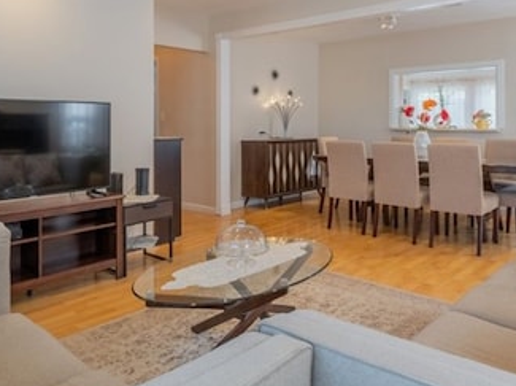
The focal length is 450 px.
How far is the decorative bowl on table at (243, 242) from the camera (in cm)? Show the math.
Edge pixels: (220, 232), (265, 251)
True size ≈ 26.0 cm
Apparent size = √((265 - 220)² + (251 - 232)²) = 49 px
Distance = focal length · true size / apparent size = 450 · 26.0 / 49 = 238.8 cm
